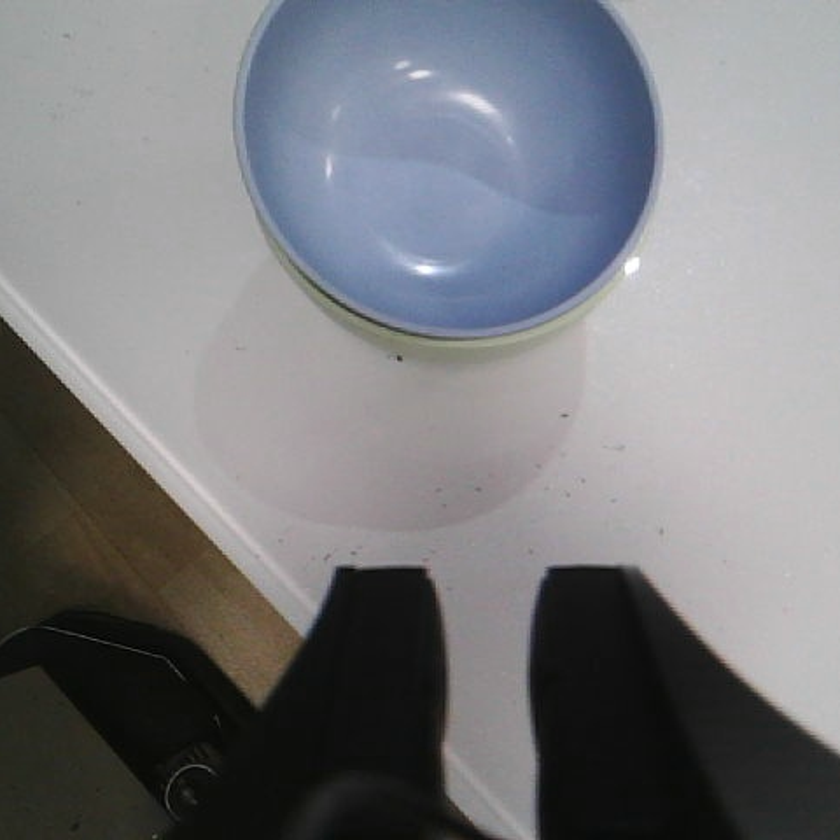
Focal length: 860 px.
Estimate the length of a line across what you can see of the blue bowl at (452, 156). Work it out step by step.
True size ≈ 13.2 cm
Edge pixels: (242, 169), (658, 169)
Size in pixels = 658 - 242 = 416 px
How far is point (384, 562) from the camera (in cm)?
29.5
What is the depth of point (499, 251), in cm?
32.0
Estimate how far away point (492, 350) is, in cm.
32.6
